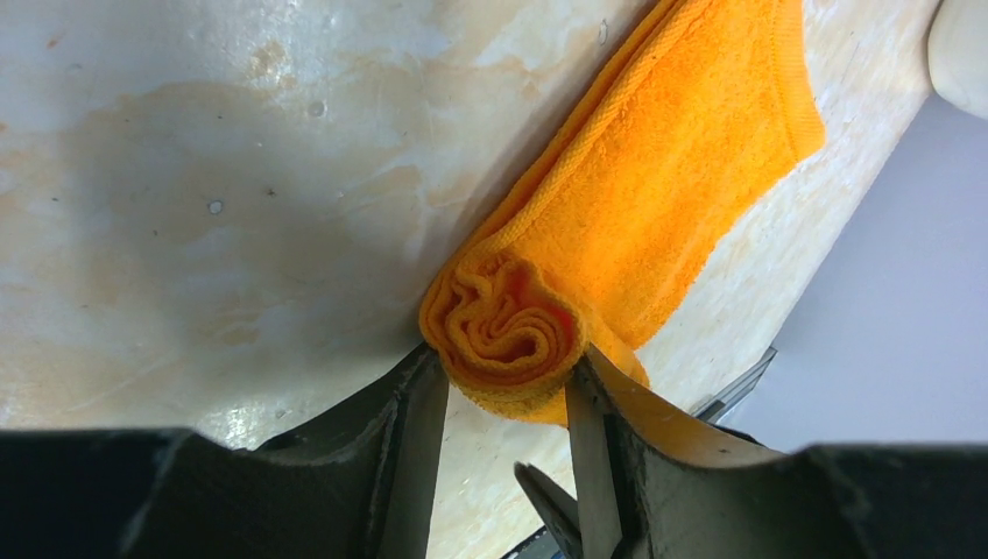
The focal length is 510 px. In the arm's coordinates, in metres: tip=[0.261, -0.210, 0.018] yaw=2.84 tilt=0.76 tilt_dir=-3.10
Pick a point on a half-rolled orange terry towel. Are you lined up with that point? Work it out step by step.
Half-rolled orange terry towel: pixel (691, 127)
Going straight down, the gripper lands at: (502, 344)
Error right in the picture ≈ 0.084 m
Error up in the picture ≈ 0.047 m
Picture right, in the arm's axes = (cos(yaw), sin(yaw)) = (cos(2.84), sin(2.84)) = (-0.955, 0.297)
Picture up, in the arm's axes = (-sin(yaw), cos(yaw)) = (-0.297, -0.955)
Move = error right · picture right + error up · picture up = 0.084 · (-0.955, 0.297) + 0.047 · (-0.297, -0.955) = (-0.094, -0.020) m
Target = tip + move = (0.261, -0.210) + (-0.094, -0.020) = (0.167, -0.230) m
Distance to move = √((-0.094)² + (-0.020)²) = 0.096 m
Lined up (within 0.02 m)? 0.096 ≥ 0.02, so no
